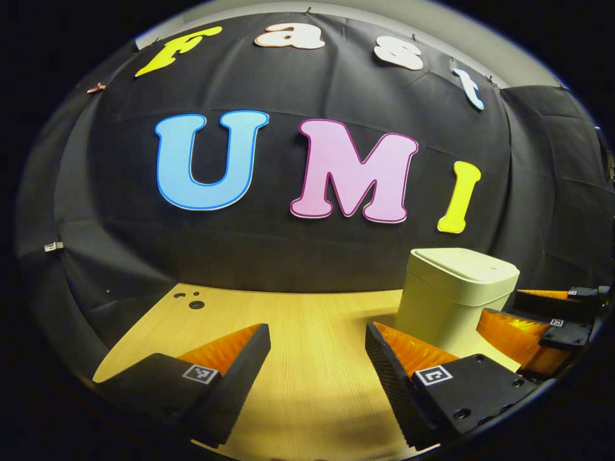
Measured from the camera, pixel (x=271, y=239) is 59.4 cm away.
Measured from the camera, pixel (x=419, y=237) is 60.6 cm away.
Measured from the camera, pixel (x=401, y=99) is 47.9 cm away.
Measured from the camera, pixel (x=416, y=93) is 45.8 cm away.
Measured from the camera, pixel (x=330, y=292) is 70.2 cm away.
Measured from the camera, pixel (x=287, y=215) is 57.1 cm away.
